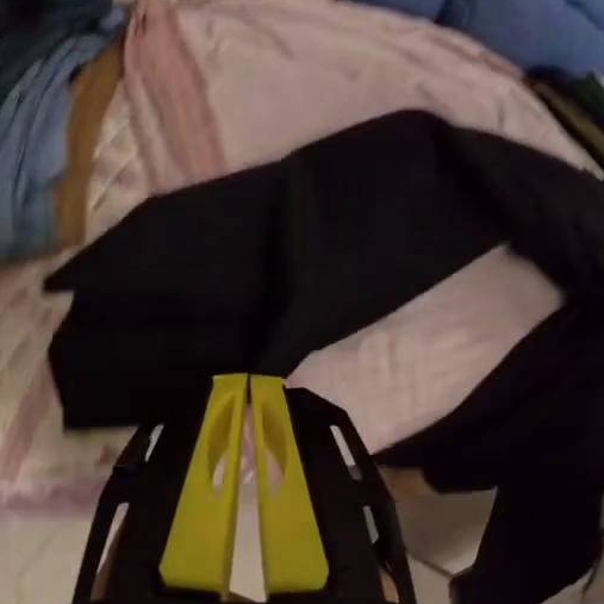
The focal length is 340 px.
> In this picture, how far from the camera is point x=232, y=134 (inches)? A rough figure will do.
about 14 in
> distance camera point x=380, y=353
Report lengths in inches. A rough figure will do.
about 12 in
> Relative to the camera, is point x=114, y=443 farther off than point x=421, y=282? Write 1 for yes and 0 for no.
0
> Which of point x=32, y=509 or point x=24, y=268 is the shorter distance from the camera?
point x=32, y=509
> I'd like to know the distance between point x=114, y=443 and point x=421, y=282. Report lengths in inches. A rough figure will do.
about 13 in
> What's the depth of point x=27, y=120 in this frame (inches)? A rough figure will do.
about 9 in
